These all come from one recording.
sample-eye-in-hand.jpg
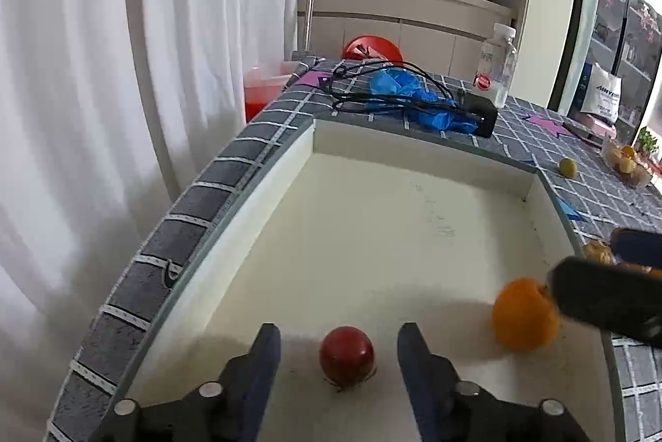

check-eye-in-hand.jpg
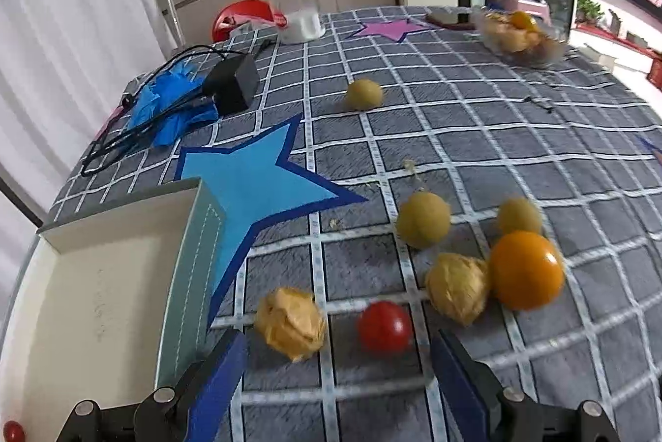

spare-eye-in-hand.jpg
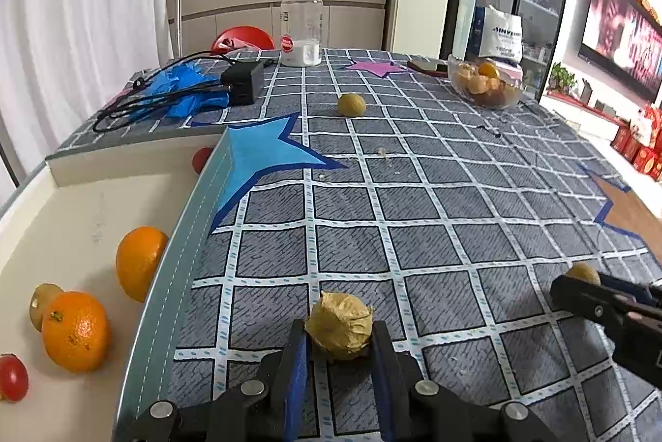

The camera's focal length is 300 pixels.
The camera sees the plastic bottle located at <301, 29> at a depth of 375 mm.
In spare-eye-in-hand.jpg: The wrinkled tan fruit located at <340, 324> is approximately 25 mm in width.
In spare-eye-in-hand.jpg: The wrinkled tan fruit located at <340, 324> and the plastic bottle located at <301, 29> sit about 466 mm from each other.
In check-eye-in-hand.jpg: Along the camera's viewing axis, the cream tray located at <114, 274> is 169 mm out.
